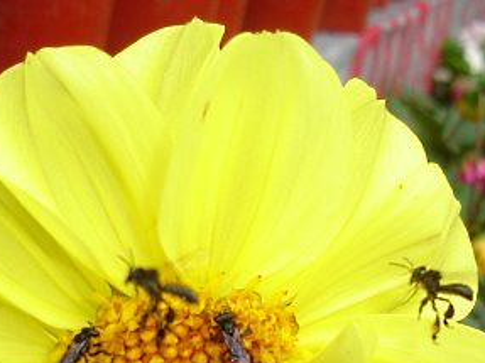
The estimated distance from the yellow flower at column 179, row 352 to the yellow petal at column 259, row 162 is 2cm.
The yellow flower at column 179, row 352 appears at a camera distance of 20cm.
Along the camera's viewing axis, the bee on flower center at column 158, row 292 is 20cm out.
